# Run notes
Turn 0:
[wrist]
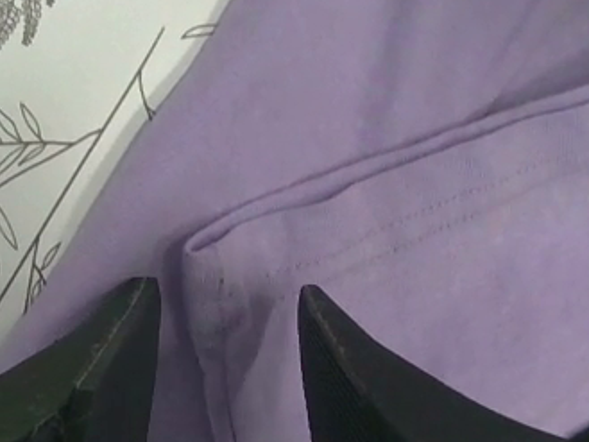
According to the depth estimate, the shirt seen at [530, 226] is 19.3 centimetres from the camera.
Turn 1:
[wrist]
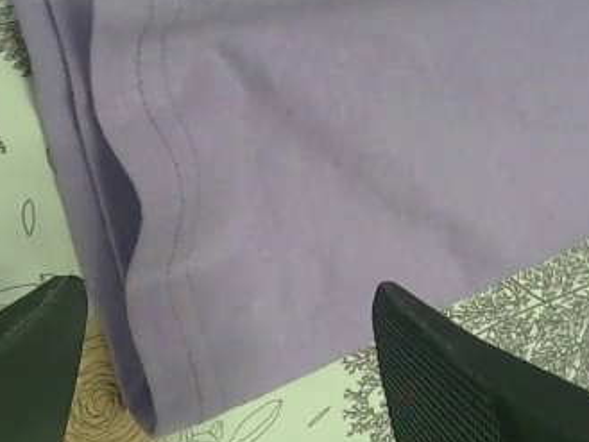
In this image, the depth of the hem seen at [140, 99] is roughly 16.6 centimetres.
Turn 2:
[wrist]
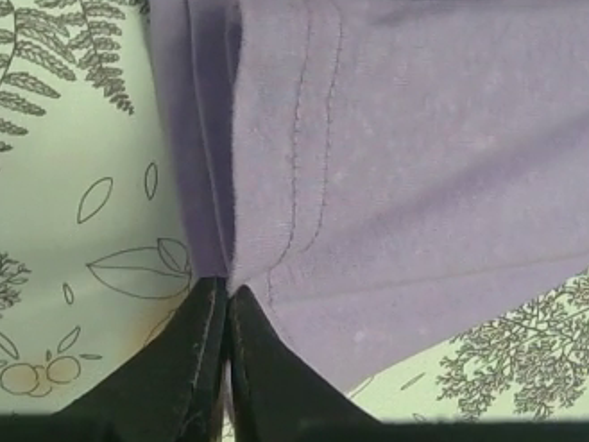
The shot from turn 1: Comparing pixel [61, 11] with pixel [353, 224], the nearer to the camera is pixel [61, 11].
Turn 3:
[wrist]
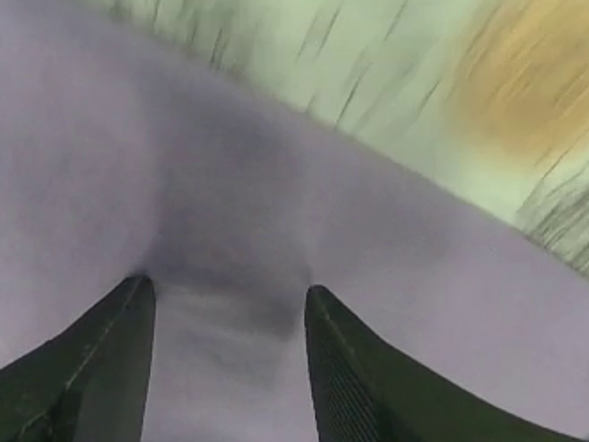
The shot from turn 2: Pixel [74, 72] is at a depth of 14.1 centimetres.
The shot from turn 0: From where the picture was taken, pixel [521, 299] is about 19.5 centimetres away.
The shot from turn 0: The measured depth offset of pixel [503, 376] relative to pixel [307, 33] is 3.4 centimetres.
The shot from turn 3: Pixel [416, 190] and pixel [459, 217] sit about 1.3 centimetres from each other.
